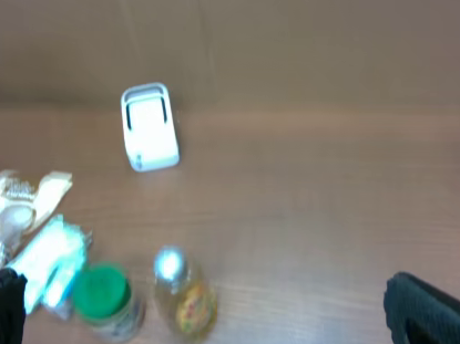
**Suppose two grippers wait at opposite side edges of the image. Which one, right or left, has the longer reach to the green lid?
Options: left | right**
right

**A curtain drawn across the picture starting from the left side would cover which first, the green lid or the bottle located at (186, 298)?
Options: the green lid | the bottle**
the green lid

